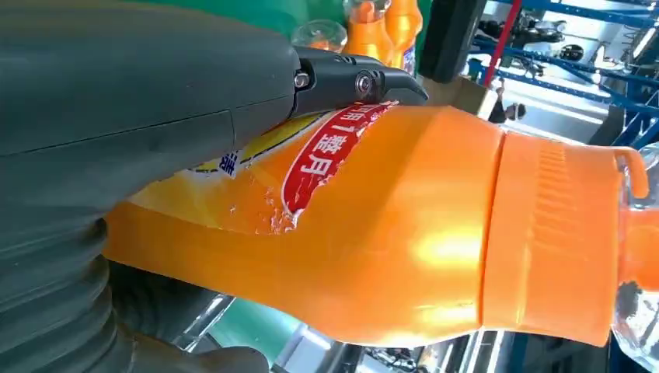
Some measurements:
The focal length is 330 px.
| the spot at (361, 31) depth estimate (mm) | 450 |
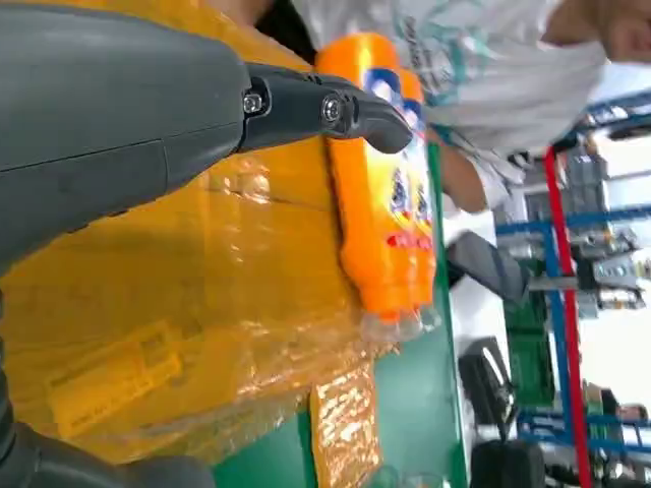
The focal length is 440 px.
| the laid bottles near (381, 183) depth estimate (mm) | 420 |
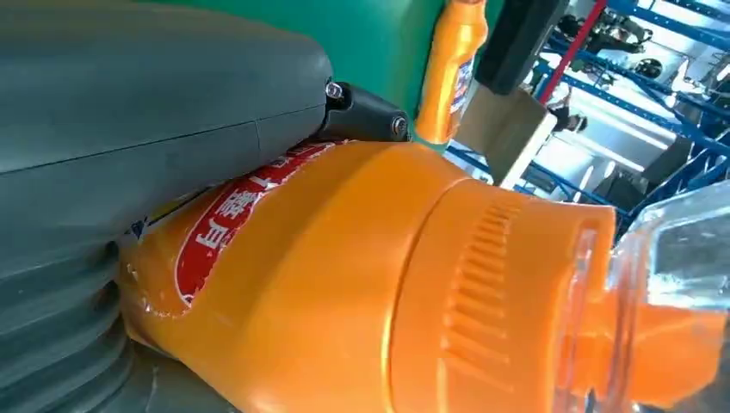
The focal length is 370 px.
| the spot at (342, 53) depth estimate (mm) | 399 |
